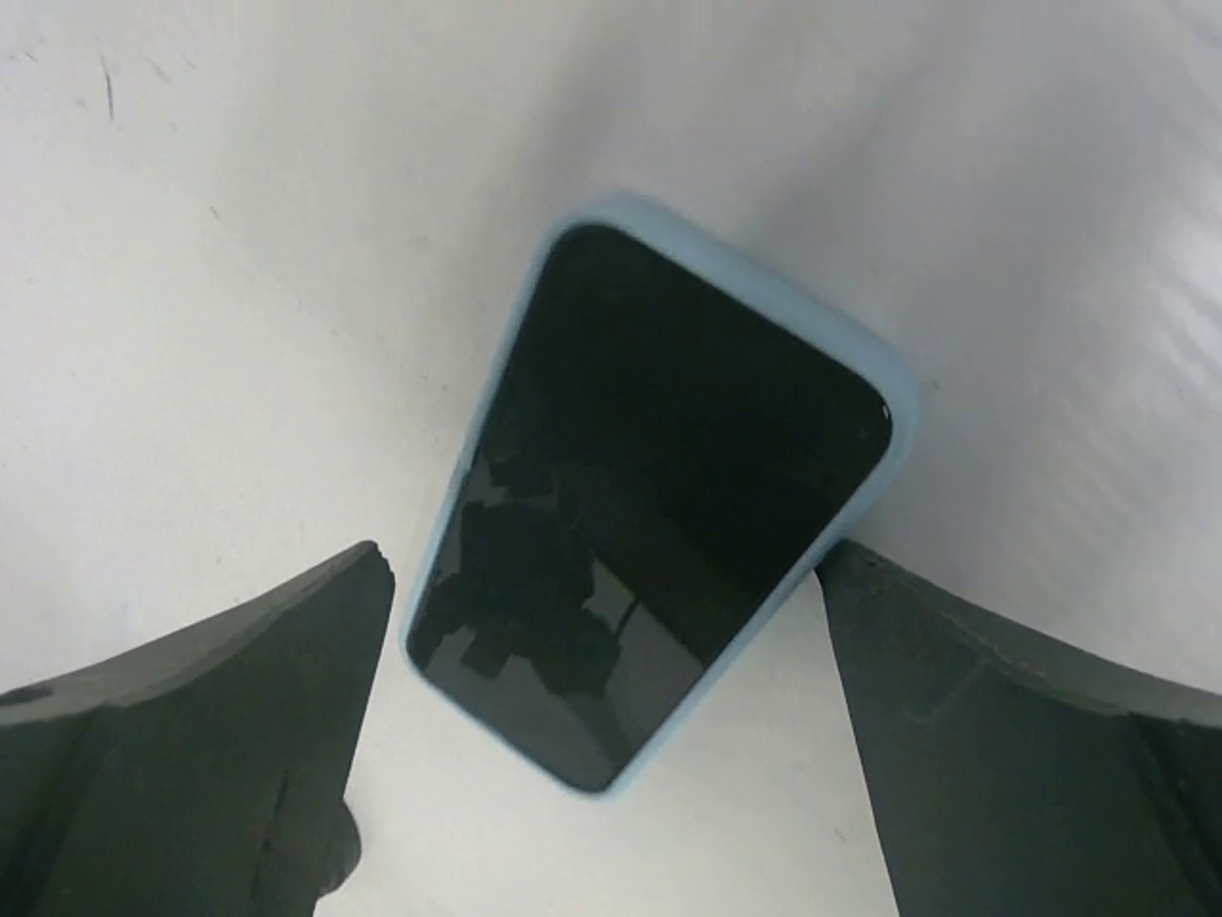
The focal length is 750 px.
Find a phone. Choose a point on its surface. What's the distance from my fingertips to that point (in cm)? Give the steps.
Where the fingertips would meet: at (606, 556), depth ≈ 14.9 cm
Phone: at (684, 428), depth ≈ 13.8 cm
Forward = object depth - fingertip depth = 13.8 - 14.9 = -1.1 cm
Right of the fingertips ≈ 1.4 cm
Down from the fingertips ≈ -2.5 cm
Straight-line distance = sqrt(forward^2 + right^2 + down^2) = sqrt((-1.1)^2 + 1.4^2 + (-2.5)^2) = 3.1 cm
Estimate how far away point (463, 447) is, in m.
0.176
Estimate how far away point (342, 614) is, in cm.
12.4
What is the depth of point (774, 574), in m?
0.145
